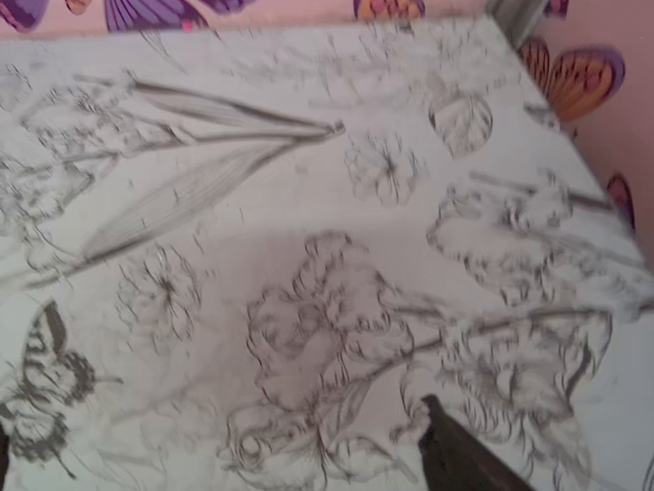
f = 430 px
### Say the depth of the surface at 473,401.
259 mm

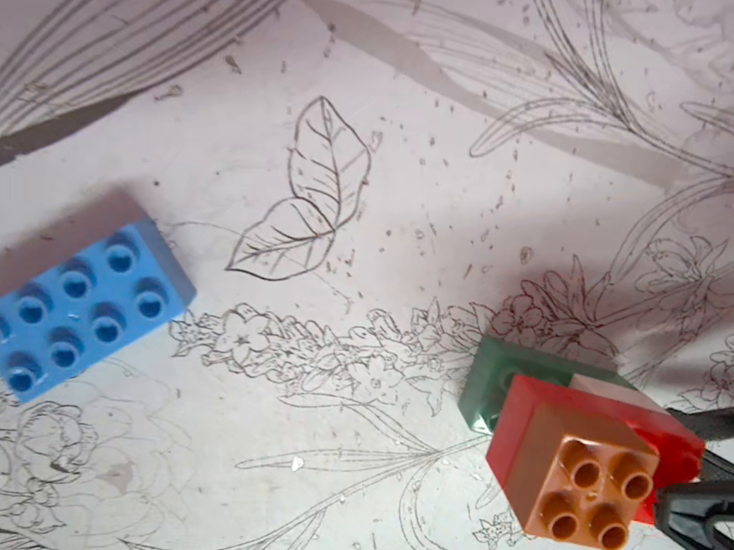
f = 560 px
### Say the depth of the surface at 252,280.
211 mm

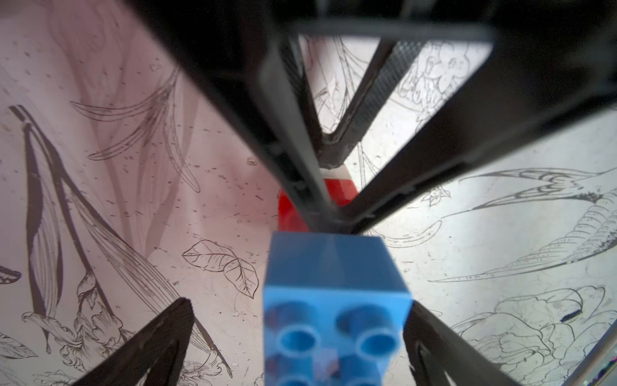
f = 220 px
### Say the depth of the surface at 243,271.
171 mm

